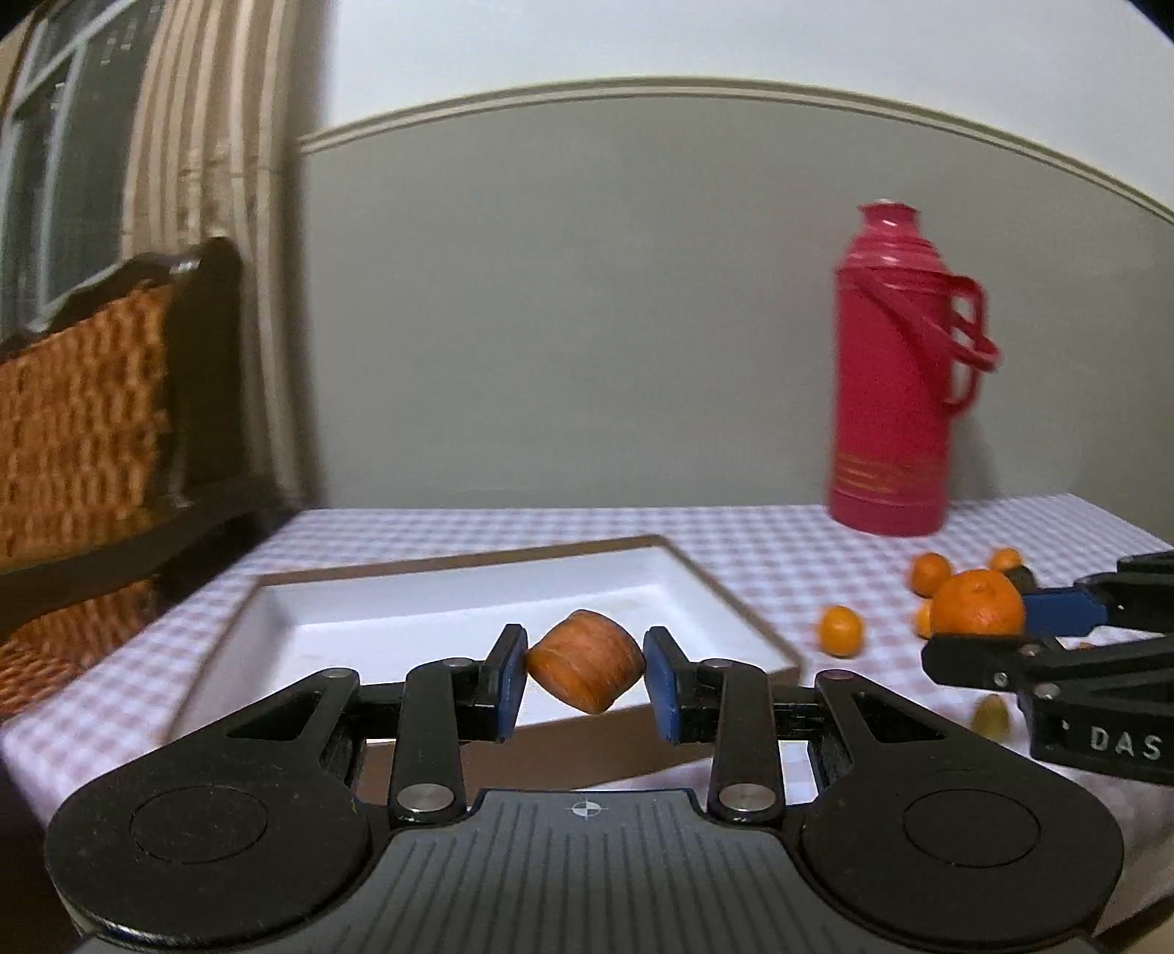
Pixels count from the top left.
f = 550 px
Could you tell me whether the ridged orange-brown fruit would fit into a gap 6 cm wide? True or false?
True.
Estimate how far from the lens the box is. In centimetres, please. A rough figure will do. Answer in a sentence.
The camera's distance to the box comes out to 37 cm.
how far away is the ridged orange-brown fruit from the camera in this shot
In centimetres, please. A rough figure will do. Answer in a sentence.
From the lens, the ridged orange-brown fruit is about 14 cm away.
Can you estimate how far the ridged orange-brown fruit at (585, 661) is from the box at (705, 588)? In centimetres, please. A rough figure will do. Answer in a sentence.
Measured point to point, the box and the ridged orange-brown fruit are 25 cm apart.
